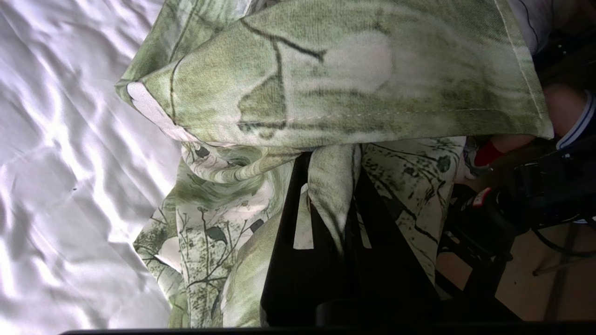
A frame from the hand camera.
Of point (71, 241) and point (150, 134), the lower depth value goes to point (71, 241).
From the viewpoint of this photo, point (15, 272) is twenty-nine centimetres away.
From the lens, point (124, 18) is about forty-two centimetres away.
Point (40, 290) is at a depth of twenty-nine centimetres.
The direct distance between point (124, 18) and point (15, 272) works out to thirty-four centimetres.
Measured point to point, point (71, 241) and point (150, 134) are fifteen centimetres apart.
